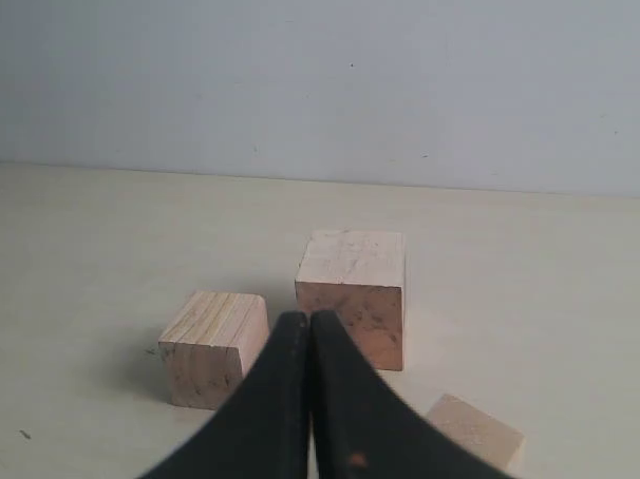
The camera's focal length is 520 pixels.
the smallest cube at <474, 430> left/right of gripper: Right.
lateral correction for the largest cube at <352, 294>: Right.
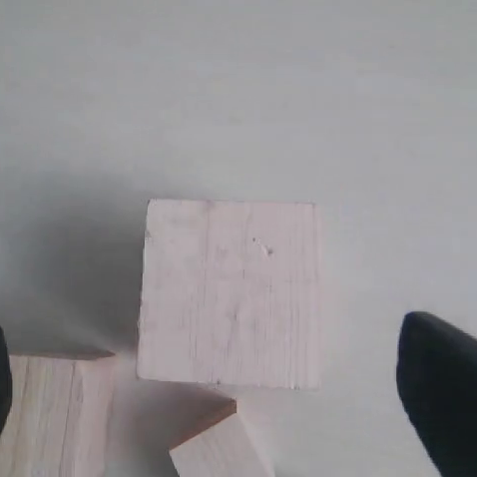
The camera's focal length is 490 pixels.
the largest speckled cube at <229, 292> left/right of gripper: Right.
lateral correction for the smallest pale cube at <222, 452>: Right.
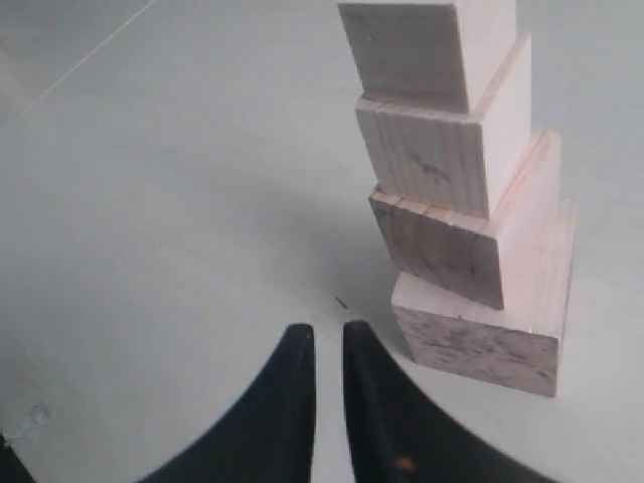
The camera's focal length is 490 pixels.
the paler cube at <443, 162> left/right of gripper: Right.
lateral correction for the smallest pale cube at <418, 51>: Right.
